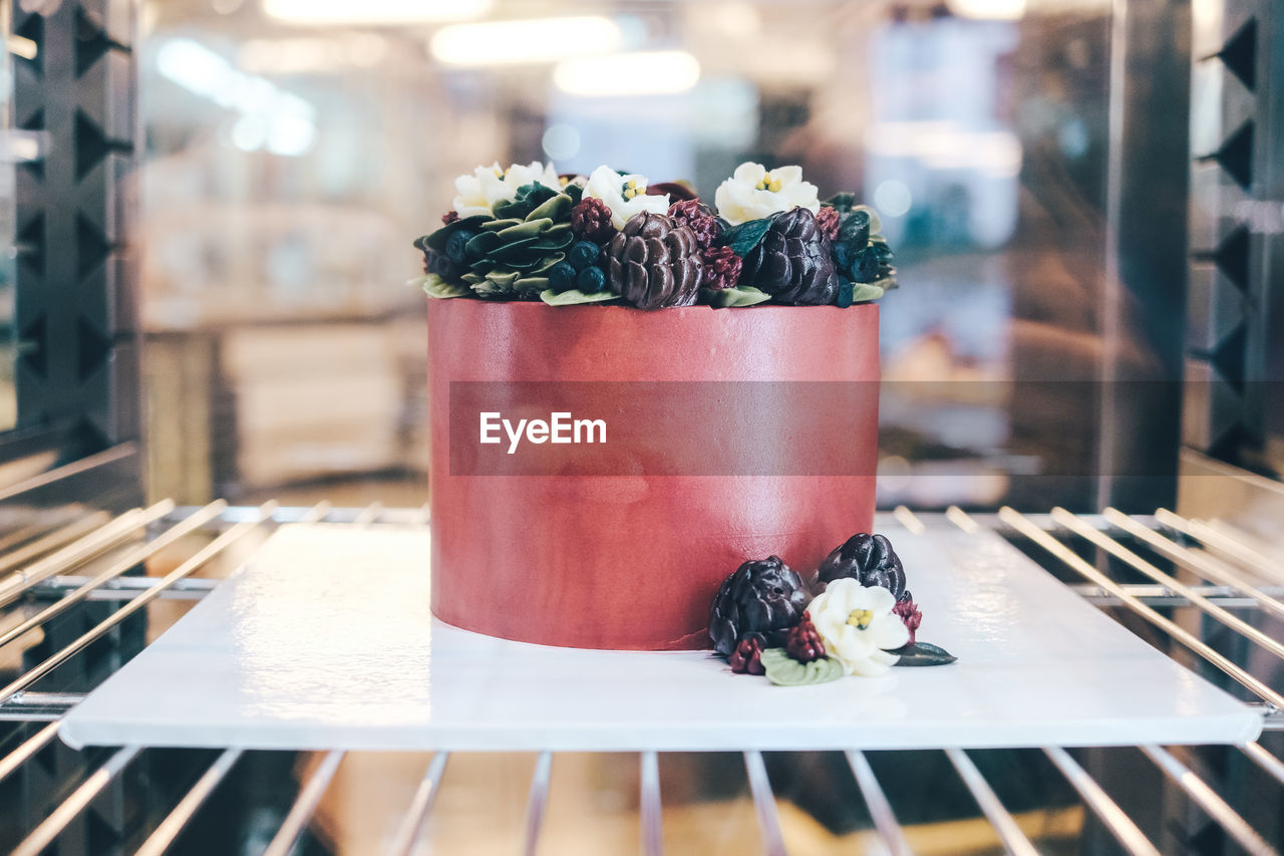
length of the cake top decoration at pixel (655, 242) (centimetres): 16.6
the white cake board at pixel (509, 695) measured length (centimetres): 38.0
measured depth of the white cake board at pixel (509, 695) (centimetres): 63.9
